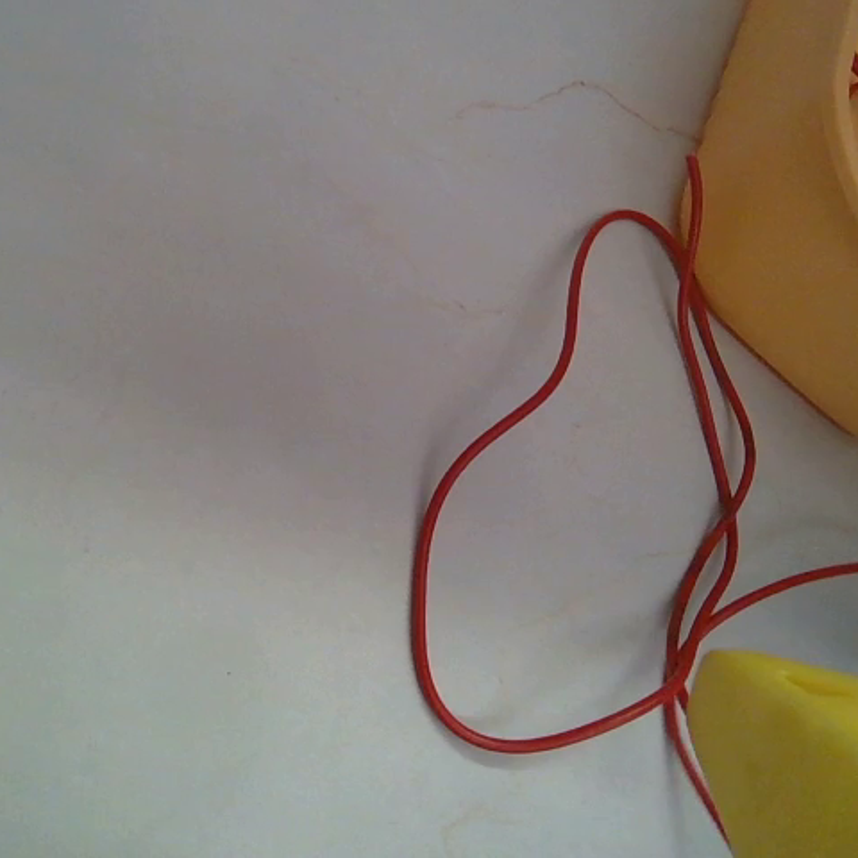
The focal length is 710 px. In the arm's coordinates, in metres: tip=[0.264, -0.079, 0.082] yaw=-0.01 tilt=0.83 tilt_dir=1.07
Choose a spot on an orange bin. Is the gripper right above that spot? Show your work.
Orange bin: pixel (798, 215)
Where the gripper would land: (196, 662)
Offset right in the image ~ 0.161 m
Offset up in the image ~ 0.121 m
Image right, in the arm's axes = (cos(yaw), sin(yaw)) = (cos(-0.01), sin(-0.01)) = (1.000, -0.010)
Image up, in the arm's axes = (-sin(yaw), cos(yaw)) = (0.010, 1.000)
Move = offset right * image right + offset up * image up = 0.161 * (1.000, -0.010) + 0.121 * (0.010, 1.000) = (0.162, 0.119) m
New position = tip + move = (0.264, -0.079) + (0.162, 0.119) = (0.426, 0.040) m
Distance to move = sqrt(0.162**2 + 0.119**2) = 0.201 m
Lined up (within 0.02 m)? 0.201 >= 0.02, so no
